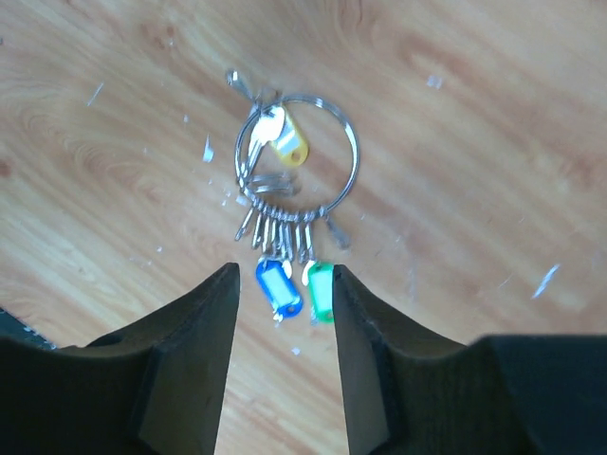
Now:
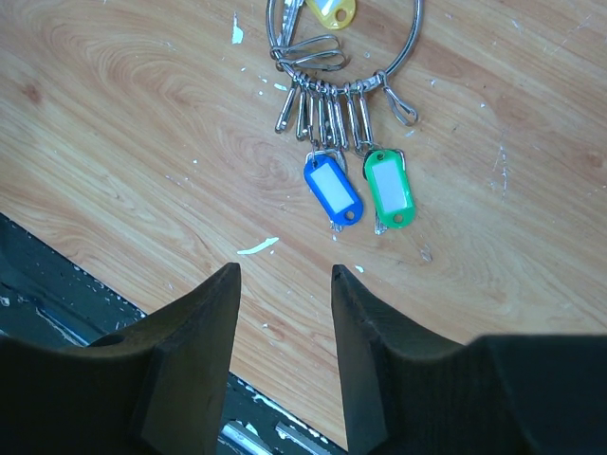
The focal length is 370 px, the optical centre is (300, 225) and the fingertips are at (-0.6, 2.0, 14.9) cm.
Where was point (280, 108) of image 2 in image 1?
[240, 219]
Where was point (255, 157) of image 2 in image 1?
[214, 254]
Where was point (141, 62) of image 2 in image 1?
[117, 160]
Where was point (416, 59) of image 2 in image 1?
[351, 198]
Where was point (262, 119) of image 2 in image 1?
[223, 225]
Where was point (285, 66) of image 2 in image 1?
[248, 192]
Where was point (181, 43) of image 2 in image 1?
[157, 151]
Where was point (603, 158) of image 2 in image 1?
[480, 286]
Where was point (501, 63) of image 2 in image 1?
[412, 210]
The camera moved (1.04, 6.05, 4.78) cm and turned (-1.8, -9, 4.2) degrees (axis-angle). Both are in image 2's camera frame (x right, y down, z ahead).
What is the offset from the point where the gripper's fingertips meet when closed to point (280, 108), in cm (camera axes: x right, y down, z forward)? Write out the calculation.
In image 1: (240, 219)
Lens distortion: small
Without the rotation = (240, 219) rotated by (1.8, 9, -4.2) degrees = (298, 210)
Shift in y = 210 − 108 = 102 px
Pixels from centre = 210 − 225 = -15 px
Depth = (focal length × move down − pixels from centre × move ahead) ÷ shift = (370 × 6.05 − (-15) × 4.78) ÷ 102 = (2238.5 − (-71.7)) ÷ 102 = 2310.2 ÷ 102 = 22.6 cm
Right of the camera = (x − centre x) × depth ÷ focal length = (280 − 300) × 22.6 ÷ 370 = -1.2 cm
Down from the camera = (y − centre y) × depth ÷ focal length = (108 − 225) × 22.6 ÷ 370 = -7.1 cm
Offset = (right, down, depth) − fingertips = (-1.2, -7.1, 22.6) − (-0.6, 2.0, 14.9) = (-0.6, -9.1, 7.7) cm
Would closing now pinch that exact spot? no
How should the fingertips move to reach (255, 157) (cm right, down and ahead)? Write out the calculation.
In image 1: (214, 254)
Lens distortion: small
Without the rotation = (214, 254) rotated by (1.8, 9, -4.2) degrees = (276, 246)
Shift in y = 246 − 157 = 89 px
Pixels from centre = 246 − 225 = 21 px
Depth = (focal length × move down − pixels from centre × move ahead) ÷ shift = (370 × 6.05 − 21 × 4.78) ÷ 89 = (2238.5 − 100.38) ÷ 89 = 2138.12 ÷ 89 = 24.0 cm
Right of the camera = (x − centre x) × depth ÷ focal length = (255 − 300) × 24.0 ÷ 370 = -2.9 cm
Down from the camera = (y − centre y) × depth ÷ focal length = (157 − 225) × 24.0 ÷ 370 = -4.4 cm
Offset = (right, down, depth) − fingertips = (-2.9, -4.4, 24.0) − (-0.6, 2.0, 14.9) = (-2.3, -6.4, 9.1) cm
Would closing now pinch that exact spot? no
